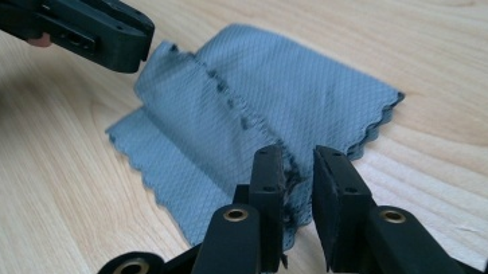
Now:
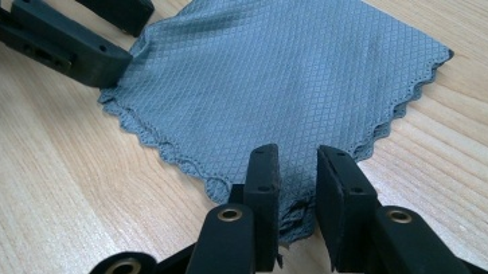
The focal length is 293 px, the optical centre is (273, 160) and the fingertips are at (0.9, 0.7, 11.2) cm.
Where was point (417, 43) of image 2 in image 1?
[368, 89]
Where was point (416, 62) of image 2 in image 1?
[367, 106]
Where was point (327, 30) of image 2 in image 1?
[290, 82]
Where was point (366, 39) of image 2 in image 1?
[323, 88]
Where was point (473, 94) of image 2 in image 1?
[428, 130]
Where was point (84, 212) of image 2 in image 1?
[78, 265]
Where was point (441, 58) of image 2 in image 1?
[391, 100]
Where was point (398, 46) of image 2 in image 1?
[351, 92]
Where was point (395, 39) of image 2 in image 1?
[349, 86]
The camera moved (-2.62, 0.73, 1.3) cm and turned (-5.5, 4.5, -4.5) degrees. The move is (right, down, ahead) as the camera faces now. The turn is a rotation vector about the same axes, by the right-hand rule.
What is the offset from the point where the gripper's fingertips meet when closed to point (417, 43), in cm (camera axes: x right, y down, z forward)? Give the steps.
Match in image 1: (368, 89)
Lens distortion: small
Without the rotation = (368, 89) rotated by (5.5, -4.5, 4.5) degrees = (352, 67)
Disparity in x = 352 − 417 = -65 px
Pixels from centre = 352 − 273 = 79 px
Depth = (focal length × move right − pixels from centre × move ahead) / disparity = (293 × (-2.62) − 79 × 1.3) / (-65) = (-767.66 − 102.7) / (-65) = -870.36 / (-65) = 13.4 cm
Right of the camera = (x − centre x) × depth / focal length = (417 − 273) × 13.4 / 293 = 6.6 cm
Down from the camera = (y − centre y) × depth / focal length = (43 − 160) × 13.4 / 293 = -5.4 cm
Offset = (right, down, depth) − fingertips = (6.6, -5.4, 13.4) − (0.9, 0.7, 11.2) = (5.7, -6.1, 2.2) cm
Would the fingertips close on that exact spot? no
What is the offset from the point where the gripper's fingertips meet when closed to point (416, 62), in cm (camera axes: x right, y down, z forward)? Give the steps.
Match in image 1: (367, 106)
Lens distortion: small
Without the rotation = (367, 106) rotated by (5.5, -4.5, 4.5) degrees = (349, 85)
Disparity in x = 349 − 416 = -67 px
Pixels from centre = 349 − 273 = 76 px
Depth = (focal length × move right − pixels from centre × move ahead) / disparity = (293 × (-2.62) − 76 × 1.3) / (-67) = (-767.66 − 98.8) / (-67) = -866.46 / (-67) = 12.9 cm
Right of the camera = (x − centre x) × depth / focal length = (416 − 273) × 12.9 / 293 = 6.3 cm
Down from the camera = (y − centre y) × depth / focal length = (62 − 160) × 12.9 / 293 = -4.3 cm
Offset = (right, down, depth) − fingertips = (6.3, -4.3, 12.9) − (0.9, 0.7, 11.2) = (5.4, -5.0, 1.7) cm
Would the fingertips close on that exact spot? no
